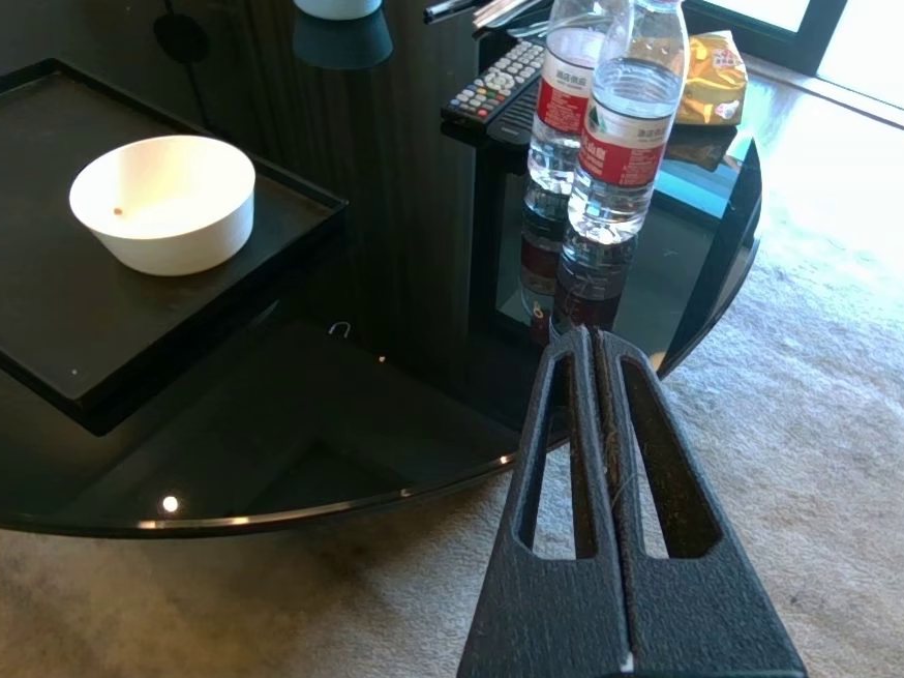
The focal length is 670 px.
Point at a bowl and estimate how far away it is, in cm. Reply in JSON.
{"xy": [162, 193], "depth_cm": 50.6}
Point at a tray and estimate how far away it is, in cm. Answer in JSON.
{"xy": [89, 327], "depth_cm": 43.0}
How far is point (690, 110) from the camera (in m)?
0.672
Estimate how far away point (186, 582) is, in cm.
77.0
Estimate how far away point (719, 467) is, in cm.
96.3
